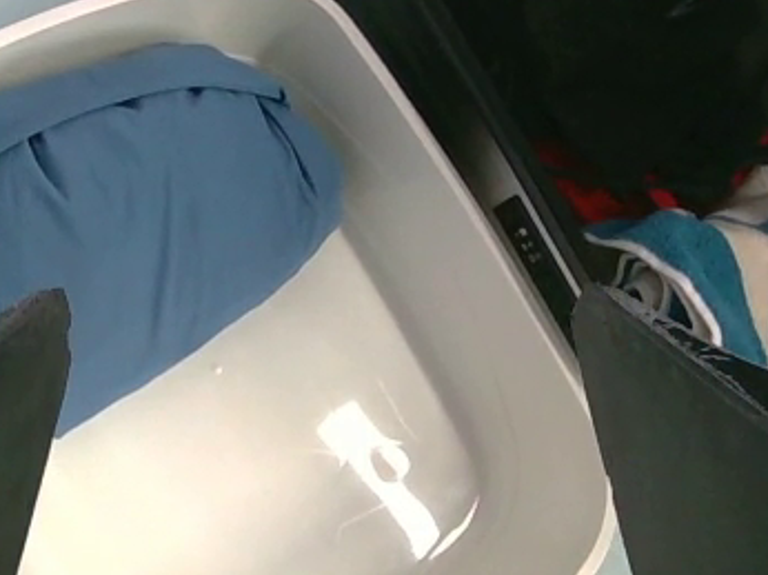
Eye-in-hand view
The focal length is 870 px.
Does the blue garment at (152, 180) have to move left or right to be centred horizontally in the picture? Right.
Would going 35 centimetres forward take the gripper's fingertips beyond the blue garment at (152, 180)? Yep.
